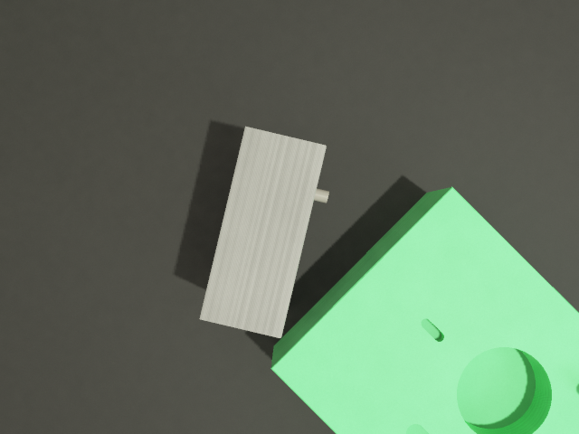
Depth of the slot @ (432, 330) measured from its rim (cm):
0.5
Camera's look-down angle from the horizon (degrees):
89
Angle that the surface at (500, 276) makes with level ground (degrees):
0
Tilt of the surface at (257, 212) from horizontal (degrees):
0
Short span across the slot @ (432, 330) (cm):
0.5
